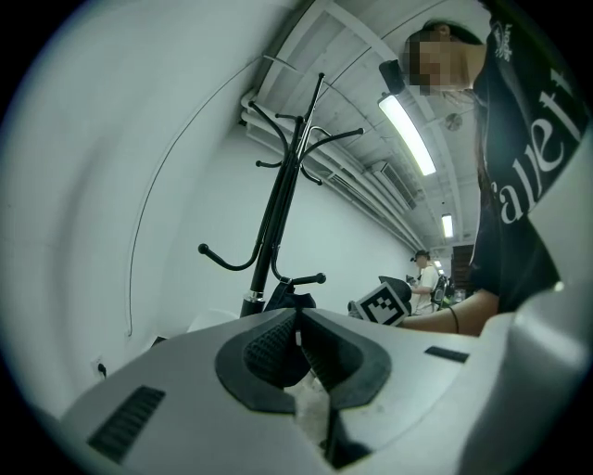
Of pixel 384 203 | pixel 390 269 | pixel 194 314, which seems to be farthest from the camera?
pixel 390 269

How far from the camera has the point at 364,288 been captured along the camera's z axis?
7.326 ft

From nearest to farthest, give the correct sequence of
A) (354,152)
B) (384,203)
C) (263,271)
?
1. (263,271)
2. (354,152)
3. (384,203)

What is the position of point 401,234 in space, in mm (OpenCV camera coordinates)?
(2702, -86, 3152)

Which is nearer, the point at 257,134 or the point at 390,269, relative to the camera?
the point at 257,134

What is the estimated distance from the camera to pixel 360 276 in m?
2.214

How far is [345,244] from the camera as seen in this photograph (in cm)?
212.9

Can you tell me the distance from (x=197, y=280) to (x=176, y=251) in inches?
13.28

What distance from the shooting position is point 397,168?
5.927 ft

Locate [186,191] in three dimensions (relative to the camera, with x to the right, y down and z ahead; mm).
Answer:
(-907, -377, 939)

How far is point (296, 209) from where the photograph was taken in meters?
1.788

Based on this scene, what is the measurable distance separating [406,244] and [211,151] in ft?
15.510

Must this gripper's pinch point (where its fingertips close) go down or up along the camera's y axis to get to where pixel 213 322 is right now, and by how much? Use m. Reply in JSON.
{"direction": "down", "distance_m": 0.605}

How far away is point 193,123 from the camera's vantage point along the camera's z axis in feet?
1.866

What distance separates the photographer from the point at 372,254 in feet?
8.111

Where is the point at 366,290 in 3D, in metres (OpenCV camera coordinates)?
(1.221, 0.948, 2.253)

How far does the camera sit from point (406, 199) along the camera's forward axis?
6.853 feet

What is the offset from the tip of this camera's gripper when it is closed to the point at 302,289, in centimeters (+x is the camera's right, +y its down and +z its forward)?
(5.2, 59.1, 154.8)

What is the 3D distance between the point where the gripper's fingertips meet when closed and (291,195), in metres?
0.293

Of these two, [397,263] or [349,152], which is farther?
[397,263]

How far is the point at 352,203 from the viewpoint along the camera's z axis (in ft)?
7.823

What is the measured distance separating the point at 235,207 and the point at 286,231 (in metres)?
0.643

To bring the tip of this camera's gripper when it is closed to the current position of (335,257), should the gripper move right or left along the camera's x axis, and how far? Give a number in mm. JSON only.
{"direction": "right", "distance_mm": 550}

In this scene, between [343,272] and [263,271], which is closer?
[263,271]

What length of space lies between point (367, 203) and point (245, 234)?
88.50 inches

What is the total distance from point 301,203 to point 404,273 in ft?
11.150

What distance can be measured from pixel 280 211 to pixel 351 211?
7.449 feet
